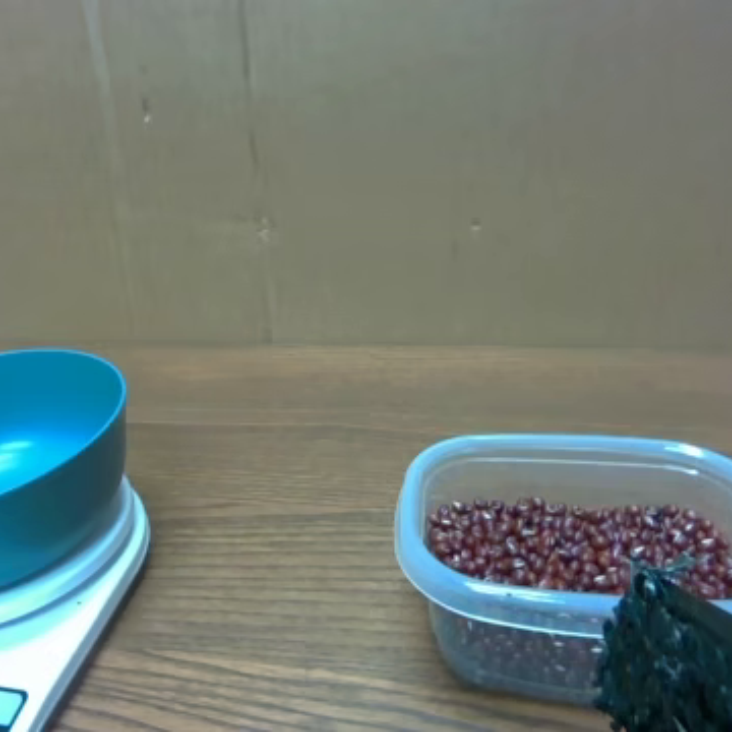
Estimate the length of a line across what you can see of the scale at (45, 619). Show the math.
Real size ≈ 4.7 cm
Edge pixels: (13, 587), (97, 639)
Size in the image = √((97 - 13)² + (639 - 587)²) = 99 px
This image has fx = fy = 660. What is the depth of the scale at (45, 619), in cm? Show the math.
Depth = focal length × real size / size in the image = 660 × 4.7 / 99 = 31.3 cm
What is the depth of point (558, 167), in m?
0.54
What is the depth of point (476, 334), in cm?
60.6
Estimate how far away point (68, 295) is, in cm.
68.1
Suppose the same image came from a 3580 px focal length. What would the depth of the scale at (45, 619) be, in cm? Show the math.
Depth = focal length × real size / size in the image = 3580 × 4.7 / 99 = 170.0 cm
